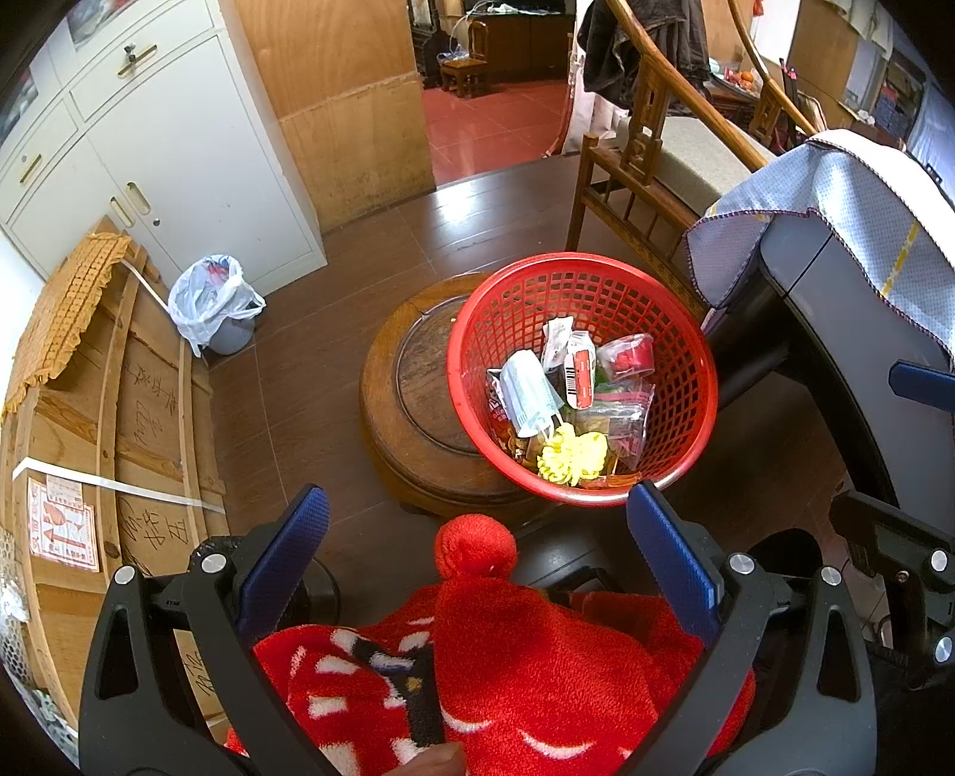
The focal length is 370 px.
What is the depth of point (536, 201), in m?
1.159
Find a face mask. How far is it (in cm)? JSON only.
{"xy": [529, 394], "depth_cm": 28.2}
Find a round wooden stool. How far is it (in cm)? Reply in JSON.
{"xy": [406, 418], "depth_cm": 41.8}
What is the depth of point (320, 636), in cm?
20.4
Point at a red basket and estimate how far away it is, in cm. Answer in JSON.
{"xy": [687, 359], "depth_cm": 26.5}
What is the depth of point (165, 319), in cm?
68.9
